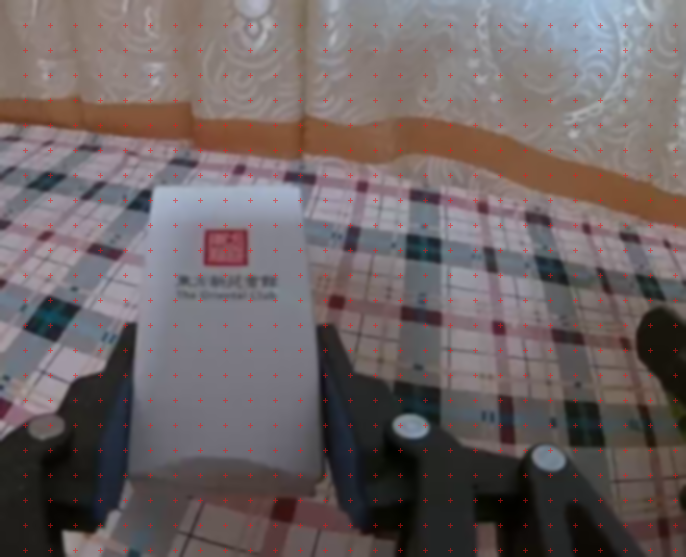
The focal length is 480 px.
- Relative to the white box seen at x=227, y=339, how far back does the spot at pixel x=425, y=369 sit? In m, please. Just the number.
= 0.106
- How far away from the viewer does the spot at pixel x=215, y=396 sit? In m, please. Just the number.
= 0.095
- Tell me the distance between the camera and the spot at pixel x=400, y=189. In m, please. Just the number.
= 0.317
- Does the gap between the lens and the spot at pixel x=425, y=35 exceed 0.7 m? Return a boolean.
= false
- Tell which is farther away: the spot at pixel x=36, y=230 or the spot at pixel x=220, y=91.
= spot at pixel x=220, y=91
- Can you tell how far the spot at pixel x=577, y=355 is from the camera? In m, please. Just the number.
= 0.225
